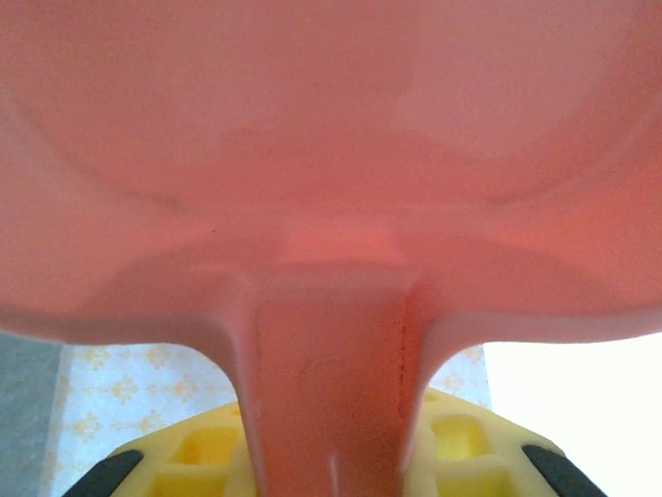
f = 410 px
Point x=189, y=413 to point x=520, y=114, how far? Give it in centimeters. ~92.7 centimeters
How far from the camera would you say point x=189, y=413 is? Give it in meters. ~0.856 meters
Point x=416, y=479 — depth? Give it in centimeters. ~6.1 centimeters
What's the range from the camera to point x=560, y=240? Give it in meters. ~0.066 meters
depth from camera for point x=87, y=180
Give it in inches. ~3.0 inches
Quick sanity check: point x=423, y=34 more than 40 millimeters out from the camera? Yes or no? yes
